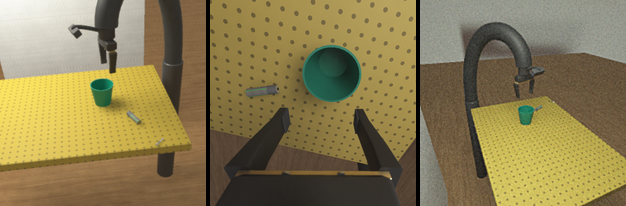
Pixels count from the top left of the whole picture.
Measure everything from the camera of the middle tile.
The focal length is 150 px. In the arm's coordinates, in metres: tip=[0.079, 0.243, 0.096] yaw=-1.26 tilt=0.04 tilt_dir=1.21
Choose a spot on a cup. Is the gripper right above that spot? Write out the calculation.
Cup: pixel (332, 73)
Spot straight below the gripper: (328, 76)
Gap right in the picture ≈ 0.007 m
Gap up in the picture ≈ 0.005 m
Picture right, in the arm's axes = (cos(yaw), sin(yaw)) = (cos(-1.26), sin(-1.26)) = (0.306, -0.952)
Picture up, in the arm's axes = (-sin(yaw), cos(yaw)) = (0.952, 0.306)
Move = gap right × picture right + gap up × picture up = 0.007 × (0.306, -0.952) + 0.005 × (0.952, 0.306) = (0.007, -0.005) m
New position = tip + move = (0.079, 0.243) + (0.007, -0.005) = (0.086, 0.238) m
Distance to move = √(0.007² + (-0.005)²) = 0.009 m
Lined up (within 0.02 m)? 0.009 < 0.02, so yes
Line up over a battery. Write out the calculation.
Battery: pixel (262, 90)
Spot straight below the gripper: (328, 76)
Gap right in the picture ≈ -0.133 m
Gap up in the picture ≈ -0.031 m
Picture right, in the arm's axes = (cos(yaw), sin(yaw)) = (cos(-1.26), sin(-1.26)) = (0.306, -0.952)
Picture up, in the arm's axes = (-sin(yaw), cos(yaw)) = (0.952, 0.306)
Move = gap right × picture right + gap up × picture up = -0.133 × (0.306, -0.952) + (-0.031) × (0.952, 0.306) = (-0.070, 0.117) m
New position = tip + move = (0.079, 0.243) + (-0.070, 0.117) = (0.009, 0.360) m
Distance to move = √((-0.070)² + 0.117²) = 0.136 m
Lined up already (within 0.02 m)? 0.136 ≥ 0.02, so no
